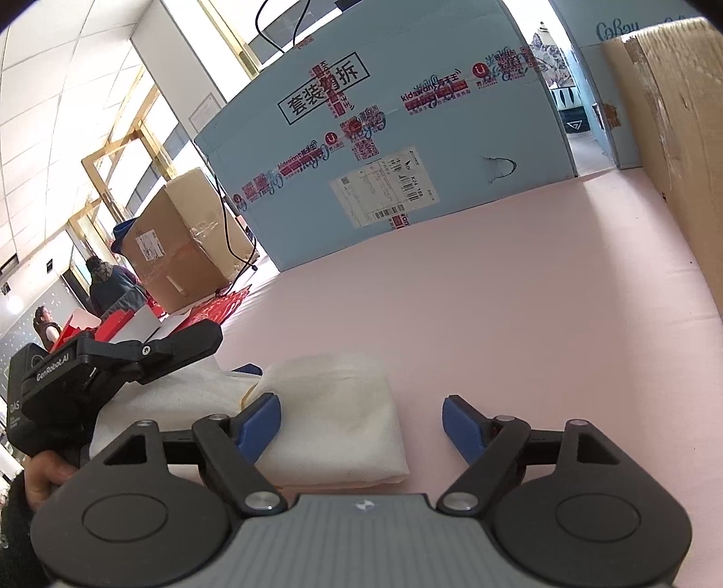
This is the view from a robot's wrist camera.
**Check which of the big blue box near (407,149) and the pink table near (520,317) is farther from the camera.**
the big blue box

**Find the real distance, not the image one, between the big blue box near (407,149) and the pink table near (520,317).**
26 cm

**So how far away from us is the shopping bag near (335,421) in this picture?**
13 cm

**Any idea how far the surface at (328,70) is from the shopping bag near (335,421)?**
38 cm

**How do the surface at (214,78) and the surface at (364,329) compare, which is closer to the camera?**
the surface at (364,329)

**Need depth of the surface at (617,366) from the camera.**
13 cm

